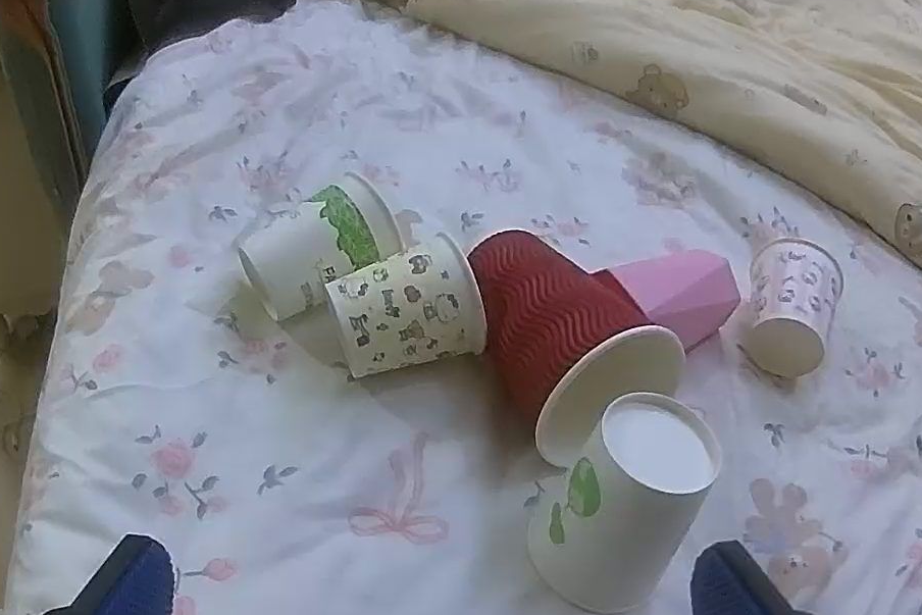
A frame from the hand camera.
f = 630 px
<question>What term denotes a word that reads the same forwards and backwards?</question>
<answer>Such a word is called a palindrome.</answer>
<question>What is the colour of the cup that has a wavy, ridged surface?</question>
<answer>The cup with the wavy, ridged surface is dark red.</answer>
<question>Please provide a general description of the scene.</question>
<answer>Several disposable-looking cups of various designs lie or stand on pale fabric printed with flowers and bows. A cream-coloured cover with bear motifs lies across the upper right. The dark tips of a gripper are visible at the bottom edge.</answer>
<question>From this photo, how wide is the cream patterned cup seen at (407, 314) in cm?</question>
<answer>It measures about 7.2 cm.</answer>
